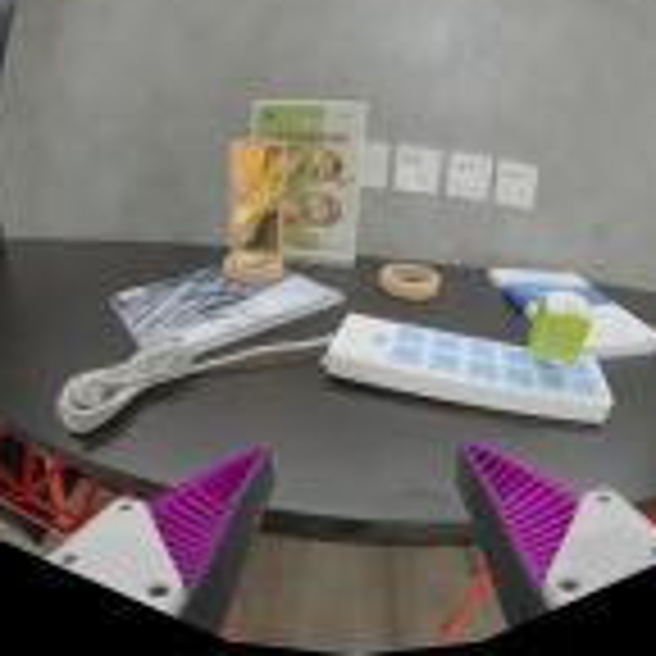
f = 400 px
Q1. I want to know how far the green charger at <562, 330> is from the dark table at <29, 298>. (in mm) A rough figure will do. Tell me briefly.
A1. About 818 mm.

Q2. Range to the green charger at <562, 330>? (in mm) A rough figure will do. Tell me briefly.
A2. Somewhere near 370 mm.

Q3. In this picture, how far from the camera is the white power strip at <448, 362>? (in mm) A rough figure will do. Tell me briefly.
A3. The white power strip at <448, 362> sits about 417 mm away.

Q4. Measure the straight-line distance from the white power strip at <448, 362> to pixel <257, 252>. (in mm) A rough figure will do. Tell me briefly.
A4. 364 mm

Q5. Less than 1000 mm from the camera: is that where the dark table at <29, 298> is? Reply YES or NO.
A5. YES

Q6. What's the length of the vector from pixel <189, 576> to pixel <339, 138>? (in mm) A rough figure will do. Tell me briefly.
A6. About 705 mm apart.

